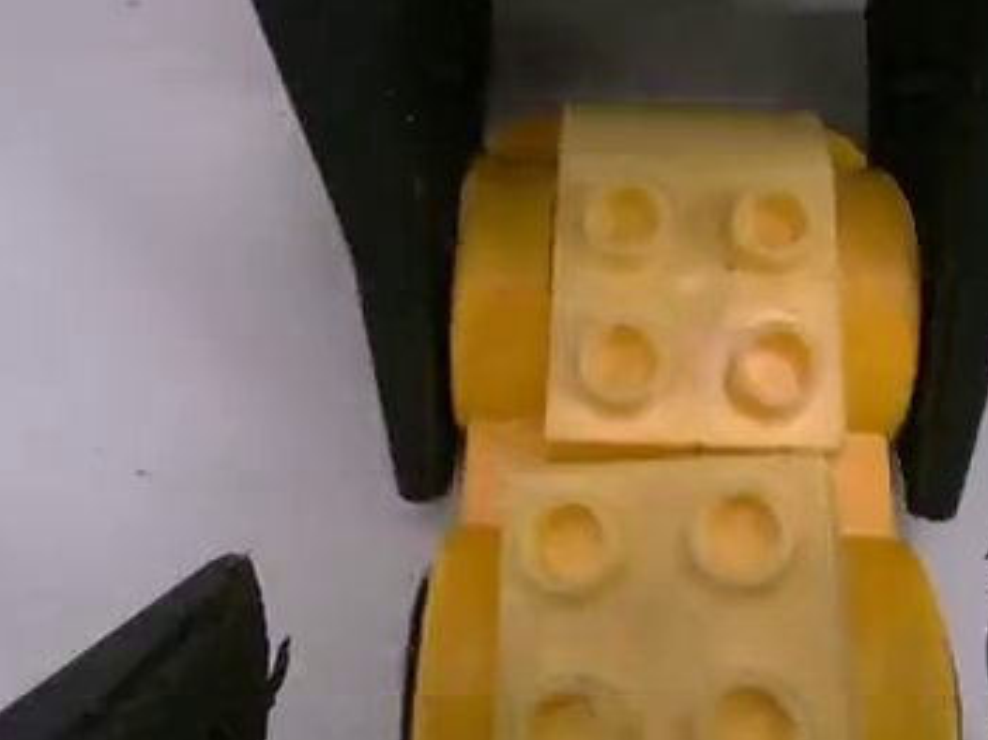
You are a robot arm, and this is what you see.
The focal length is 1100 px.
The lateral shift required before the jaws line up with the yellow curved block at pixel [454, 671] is 1.8 centimetres left.
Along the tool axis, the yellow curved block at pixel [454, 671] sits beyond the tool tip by 0.9 centimetres.
